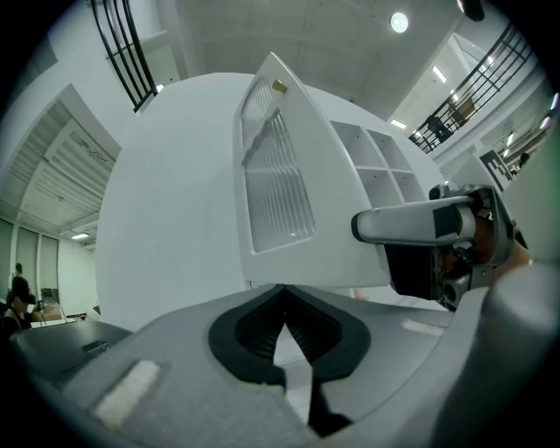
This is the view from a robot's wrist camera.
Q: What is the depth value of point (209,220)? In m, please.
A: 0.554 metres.
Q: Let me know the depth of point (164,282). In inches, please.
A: 17.5 inches.
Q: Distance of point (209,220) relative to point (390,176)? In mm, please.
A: 870 millimetres.
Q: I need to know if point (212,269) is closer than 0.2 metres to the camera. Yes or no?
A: No.
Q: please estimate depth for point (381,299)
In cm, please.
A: 52.6 centimetres.
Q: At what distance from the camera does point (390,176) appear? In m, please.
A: 0.503 metres.
